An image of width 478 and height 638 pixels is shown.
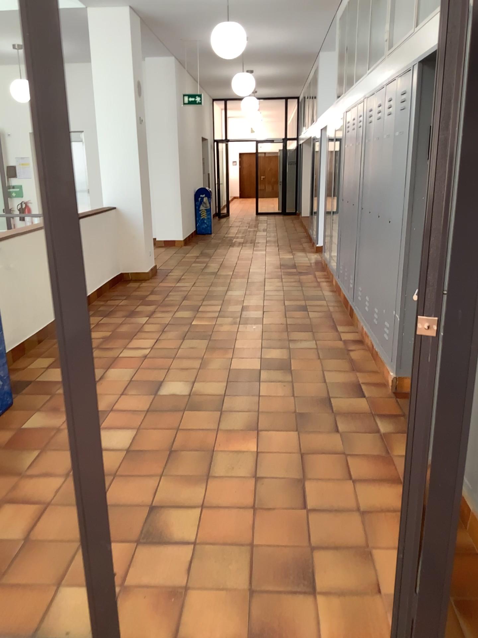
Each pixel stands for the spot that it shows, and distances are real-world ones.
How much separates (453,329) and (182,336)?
3.79 meters

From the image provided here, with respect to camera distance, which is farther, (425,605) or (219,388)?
(219,388)

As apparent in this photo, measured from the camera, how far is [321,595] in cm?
199

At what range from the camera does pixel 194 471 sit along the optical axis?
282 centimetres

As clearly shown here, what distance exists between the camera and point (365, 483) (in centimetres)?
267

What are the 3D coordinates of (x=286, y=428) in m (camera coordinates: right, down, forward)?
(0.30, 0.72, 3.25)

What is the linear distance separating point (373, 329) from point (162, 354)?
71.5 inches

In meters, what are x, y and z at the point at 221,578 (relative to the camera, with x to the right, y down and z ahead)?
(-0.06, 1.05, 2.08)

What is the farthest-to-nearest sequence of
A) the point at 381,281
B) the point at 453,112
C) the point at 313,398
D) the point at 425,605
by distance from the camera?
the point at 381,281, the point at 313,398, the point at 425,605, the point at 453,112

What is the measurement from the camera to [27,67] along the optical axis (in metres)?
1.20

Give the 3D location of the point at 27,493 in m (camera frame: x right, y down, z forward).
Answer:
(-1.06, 0.91, 2.66)

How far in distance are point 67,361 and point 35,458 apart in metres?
1.87

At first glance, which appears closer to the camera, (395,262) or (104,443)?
(104,443)

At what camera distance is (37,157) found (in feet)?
4.17

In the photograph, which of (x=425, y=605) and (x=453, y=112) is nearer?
(x=453, y=112)

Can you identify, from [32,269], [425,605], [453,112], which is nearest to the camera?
[453,112]

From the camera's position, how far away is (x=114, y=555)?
2.20 m

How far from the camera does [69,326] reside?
1.34 meters

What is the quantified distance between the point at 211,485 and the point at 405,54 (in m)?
2.93

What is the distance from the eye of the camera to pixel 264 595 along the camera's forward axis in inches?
78.4

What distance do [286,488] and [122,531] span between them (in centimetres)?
82

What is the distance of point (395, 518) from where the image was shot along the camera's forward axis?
2396 mm

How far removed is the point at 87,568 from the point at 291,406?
217 cm
